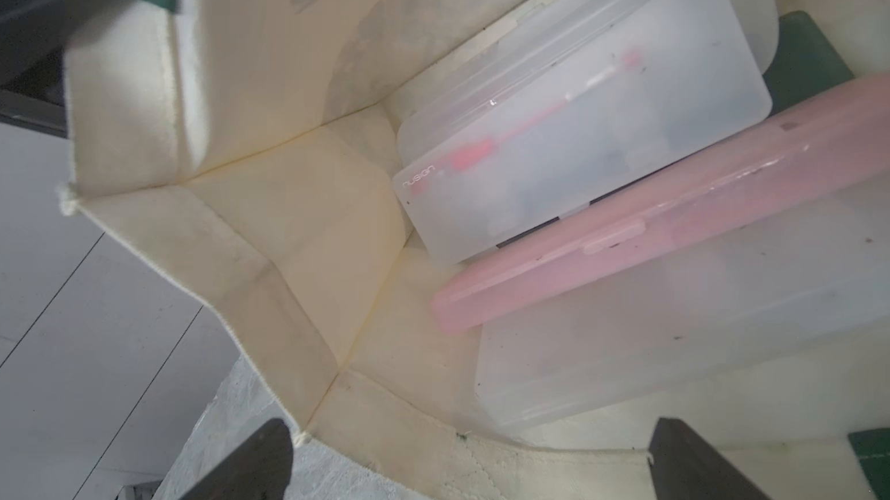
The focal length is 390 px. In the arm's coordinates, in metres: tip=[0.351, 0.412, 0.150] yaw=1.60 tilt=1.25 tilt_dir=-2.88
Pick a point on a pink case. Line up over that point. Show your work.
Pink case: at (886, 118)
Spot straight below the gripper: (626, 491)
Gap right in the picture ≈ 0.121 m
Gap up in the picture ≈ 0.073 m
Picture right, in the arm's axes = (cos(yaw), sin(yaw)) = (cos(1.60), sin(1.60)) = (-0.029, 1.000)
Picture up, in the arm's axes = (-sin(yaw), cos(yaw)) = (-1.000, -0.029)
Move = gap right × picture right + gap up × picture up = 0.121 × (-0.029, 1.000) + 0.073 × (-1.000, -0.029) = (-0.077, 0.119) m
Goal = tip + move = (0.351, 0.412) + (-0.077, 0.119) = (0.274, 0.531) m
Length of the move = √((-0.077)² + 0.119²) = 0.142 m
Lined up to begin with (within 0.02 m)? 0.142 ≥ 0.02, so no
